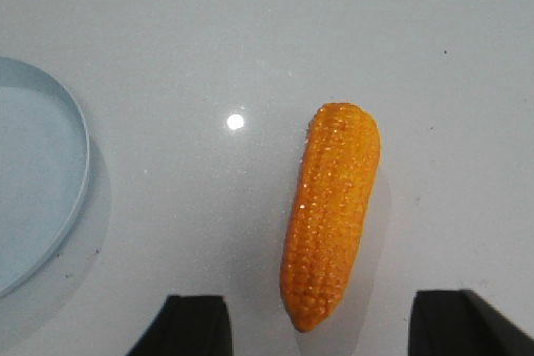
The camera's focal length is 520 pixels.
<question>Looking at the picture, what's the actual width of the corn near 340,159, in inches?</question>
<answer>1.6 inches</answer>
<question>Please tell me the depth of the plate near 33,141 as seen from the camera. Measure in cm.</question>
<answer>35.0 centimeters</answer>
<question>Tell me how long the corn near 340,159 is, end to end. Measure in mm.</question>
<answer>133 millimeters</answer>
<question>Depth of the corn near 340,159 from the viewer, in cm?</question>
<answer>29.0 centimeters</answer>
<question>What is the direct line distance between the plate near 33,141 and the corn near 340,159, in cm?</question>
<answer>21.2 centimeters</answer>
